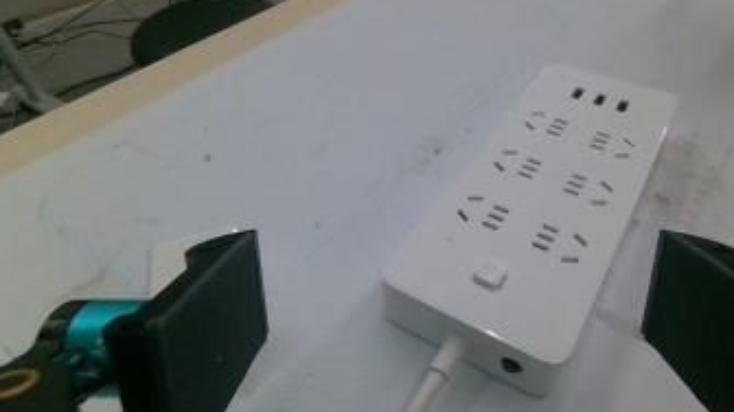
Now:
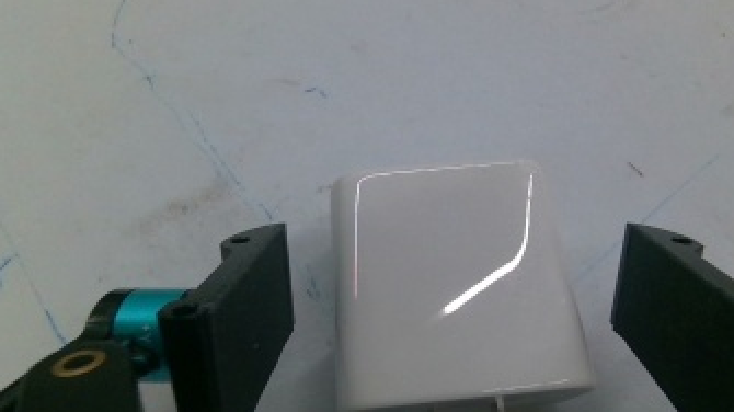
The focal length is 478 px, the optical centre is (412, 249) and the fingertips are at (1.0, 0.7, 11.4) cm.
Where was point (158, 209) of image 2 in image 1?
[67, 291]
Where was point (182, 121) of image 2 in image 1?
[80, 248]
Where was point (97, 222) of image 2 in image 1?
[33, 303]
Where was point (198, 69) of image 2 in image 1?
[89, 222]
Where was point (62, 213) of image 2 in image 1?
[13, 303]
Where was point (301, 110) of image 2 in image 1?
[146, 232]
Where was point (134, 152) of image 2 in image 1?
[53, 267]
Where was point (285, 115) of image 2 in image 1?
[138, 235]
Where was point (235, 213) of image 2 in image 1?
[110, 285]
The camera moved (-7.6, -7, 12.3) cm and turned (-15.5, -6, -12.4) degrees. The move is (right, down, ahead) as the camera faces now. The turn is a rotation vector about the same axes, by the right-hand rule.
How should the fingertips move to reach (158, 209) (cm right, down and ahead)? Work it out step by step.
In image 1: (67, 291)
Lens distortion: small
Without the rotation = (67, 291) rotated by (15.5, 6, 12.4) degrees = (141, 95)
Parallax in y = 95 - 209 = -114 px
Pixels from centre = 95 - 249 = -154 px
Depth = (focal length * move down - pixels from centre * move ahead) / parallax = (478 * (-7) - (-154) * 12.3) / (-114) = (-3346 - (-1894.2)) / (-114) = -1451.8 / (-114) = 12.7 cm
Right of the camera = (x - centre x) * depth / focal length = (158 - 412) * 12.7 / 478 = -6.7 cm
Down from the camera = (y - centre y) * depth / focal length = (209 - 249) * 12.7 / 478 = -1.1 cm
From the fingertips = (right, down, depth) - fingertips = (-6.7, -1.1, 12.7) - (1.0, 0.7, 11.4) = (-7.7, -1.8, 1.3) cm
Between the fingers? no
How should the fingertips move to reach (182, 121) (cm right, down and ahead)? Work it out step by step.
In image 1: (80, 248)
Lens distortion: small
Without the rotation = (80, 248) rotated by (15.5, 6, 12.4) degrees = (155, 54)
Parallax in y = 54 - 121 = -67 px
Pixels from centre = 54 - 249 = -195 px
Depth = (focal length * move down - pixels from centre * move ahead) / parallax = (478 * (-7) - (-195) * 12.3) / (-67) = (-3346 - (-2398.5)) / (-67) = -947.5 / (-67) = 14.1 cm
Right of the camera = (x - centre x) * depth / focal length = (182 - 412) * 14.1 / 478 = -6.8 cm
Down from the camera = (y - centre y) * depth / focal length = (121 - 249) * 14.1 / 478 = -3.8 cm
From the fingertips = (right, down, depth) - fingertips = (-6.8, -3.8, 14.1) - (1.0, 0.7, 11.4) = (-7.8, -4.5, 2.7) cm
Between the fingers? no
